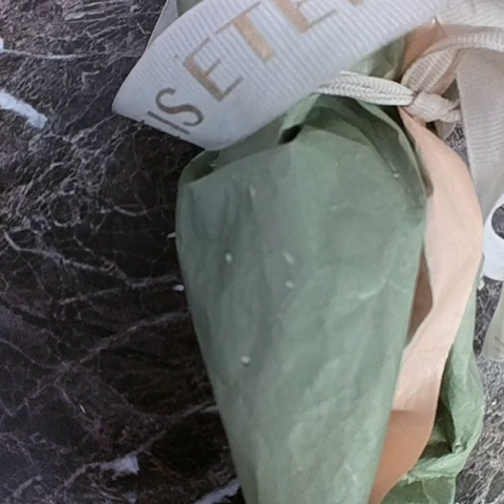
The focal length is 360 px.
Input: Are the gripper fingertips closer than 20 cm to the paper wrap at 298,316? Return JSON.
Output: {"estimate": true}
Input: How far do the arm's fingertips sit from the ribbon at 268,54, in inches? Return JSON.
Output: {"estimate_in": 3.7}
